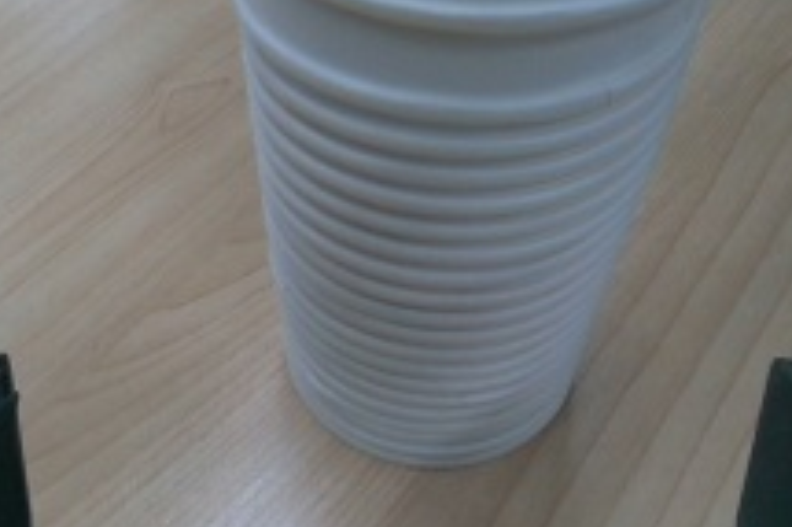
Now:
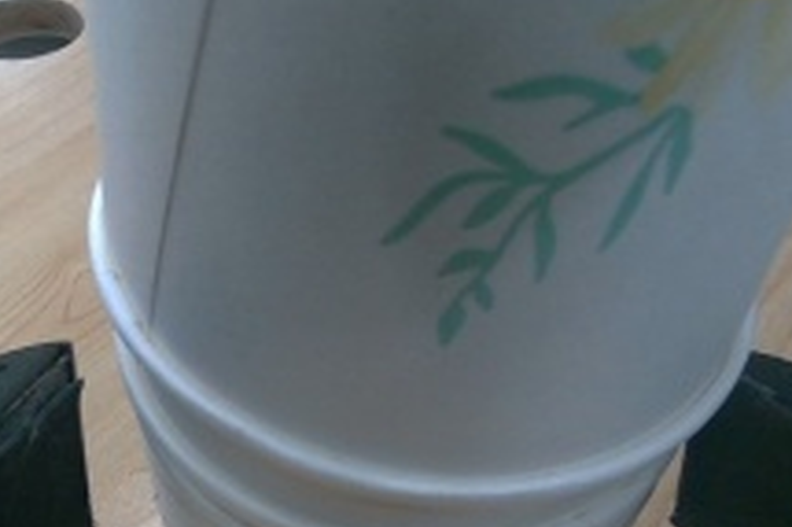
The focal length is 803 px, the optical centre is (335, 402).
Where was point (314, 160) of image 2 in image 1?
out of view
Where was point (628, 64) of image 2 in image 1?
out of view
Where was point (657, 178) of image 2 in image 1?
out of view
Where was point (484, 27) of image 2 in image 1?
out of view
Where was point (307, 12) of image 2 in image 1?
out of view
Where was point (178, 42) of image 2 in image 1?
out of view
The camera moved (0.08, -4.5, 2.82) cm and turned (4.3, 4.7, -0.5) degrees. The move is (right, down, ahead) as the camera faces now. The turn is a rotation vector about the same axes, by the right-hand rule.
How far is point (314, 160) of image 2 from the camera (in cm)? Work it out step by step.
Same point in image 1: out of view, so can't triangulate
Estimated depth ≈ 4.6 cm
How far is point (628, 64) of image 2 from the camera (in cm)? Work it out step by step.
Same point in image 1: out of view, so can't triangulate
Estimated depth ≈ 4.0 cm
